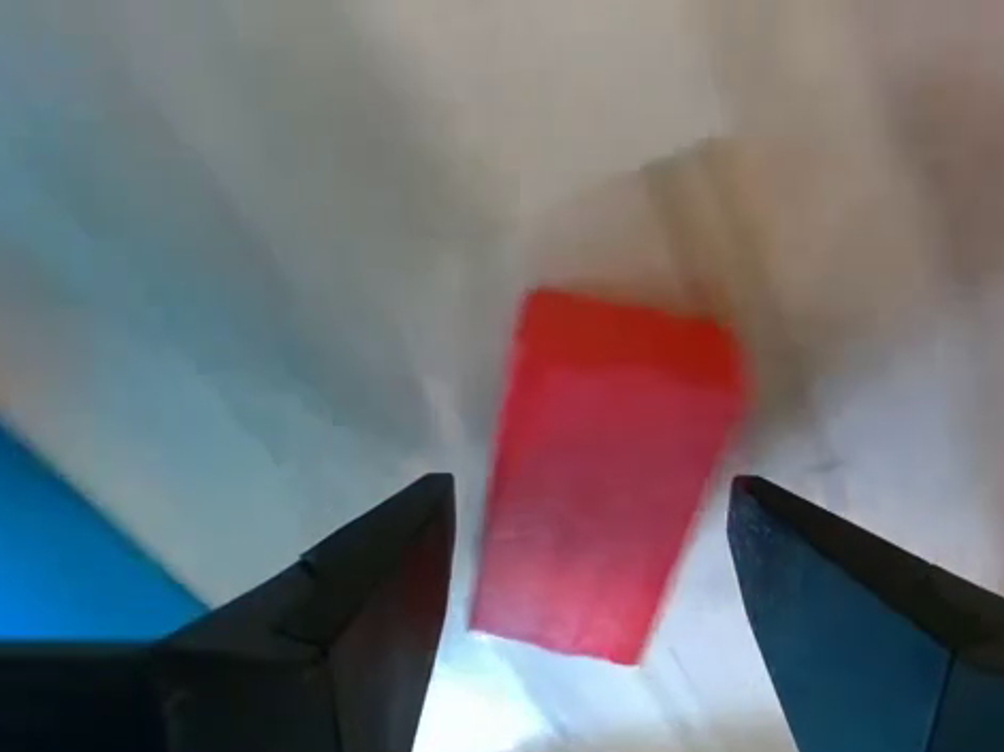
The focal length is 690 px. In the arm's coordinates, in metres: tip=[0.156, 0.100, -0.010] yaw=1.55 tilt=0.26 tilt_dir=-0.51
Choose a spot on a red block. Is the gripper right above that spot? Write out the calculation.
Red block: pixel (600, 473)
Spot straight below the gripper: (606, 510)
Offset right in the picture ≈ -0.001 m
Offset up in the picture ≈ 0.016 m
Picture right, in the arm's axes = (cos(yaw), sin(yaw)) = (cos(1.55), sin(1.55)) = (0.021, 1.000)
Picture up, in the arm's axes = (-sin(yaw), cos(yaw)) = (-1.000, 0.021)
Move = offset right * picture right + offset up * picture up = -0.001 * (0.021, 1.000) + 0.016 * (-1.000, 0.021) = (-0.016, -0.001) m
New position = tip + move = (0.156, 0.100) + (-0.016, -0.001) = (0.140, 0.099) m
Distance to move = sqrt((-0.016)^2 + (-0.001)^2) = 0.016 m
Lined up (within 0.02 m)? 0.016 < 0.02, so yes
